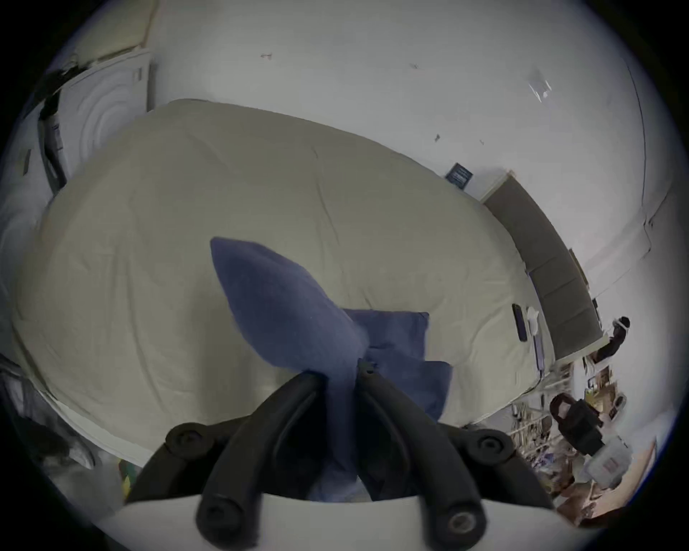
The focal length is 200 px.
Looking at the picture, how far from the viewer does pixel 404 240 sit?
19.21 inches

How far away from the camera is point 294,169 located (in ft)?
1.545

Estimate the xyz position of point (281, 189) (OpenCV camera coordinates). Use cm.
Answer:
(-14.0, -19.0, 40.8)

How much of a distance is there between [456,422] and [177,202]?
27.17 inches

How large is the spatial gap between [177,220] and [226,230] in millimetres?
102

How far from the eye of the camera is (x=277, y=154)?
0.482 meters

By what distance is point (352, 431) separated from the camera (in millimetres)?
79

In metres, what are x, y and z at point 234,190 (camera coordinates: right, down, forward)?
(-0.228, -0.178, 0.357)

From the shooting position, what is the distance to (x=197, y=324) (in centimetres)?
21.9

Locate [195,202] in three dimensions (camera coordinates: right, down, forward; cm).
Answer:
(-28.6, -14.2, 30.5)

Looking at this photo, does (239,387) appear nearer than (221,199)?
Yes

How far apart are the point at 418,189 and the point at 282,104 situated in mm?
766

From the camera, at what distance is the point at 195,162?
1.158ft

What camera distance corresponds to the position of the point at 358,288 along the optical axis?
0.355 m

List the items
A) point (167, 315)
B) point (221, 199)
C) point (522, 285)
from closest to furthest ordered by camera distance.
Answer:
point (167, 315) → point (221, 199) → point (522, 285)

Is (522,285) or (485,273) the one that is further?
(522,285)

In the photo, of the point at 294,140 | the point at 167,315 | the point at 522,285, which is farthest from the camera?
the point at 522,285

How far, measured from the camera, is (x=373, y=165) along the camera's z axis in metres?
0.674

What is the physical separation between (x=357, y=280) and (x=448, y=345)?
0.239 m

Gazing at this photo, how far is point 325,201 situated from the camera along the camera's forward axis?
44.5cm

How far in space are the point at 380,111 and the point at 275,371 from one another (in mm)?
1122

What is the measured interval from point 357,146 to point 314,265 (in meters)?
0.661

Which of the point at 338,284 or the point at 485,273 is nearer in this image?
the point at 338,284
